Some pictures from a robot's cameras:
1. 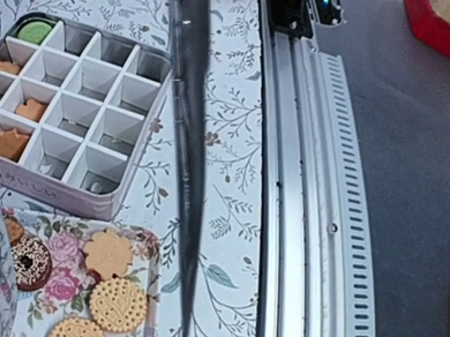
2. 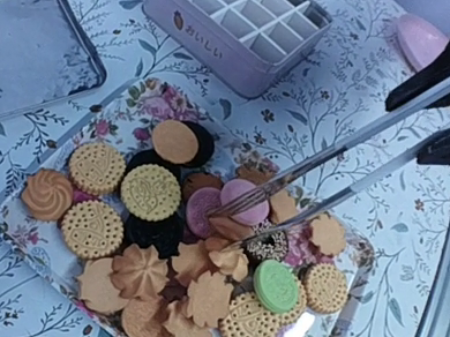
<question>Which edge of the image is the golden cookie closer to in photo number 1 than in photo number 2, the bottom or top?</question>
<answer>Bottom.</answer>
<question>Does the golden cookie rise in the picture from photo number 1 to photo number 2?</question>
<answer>Yes.</answer>
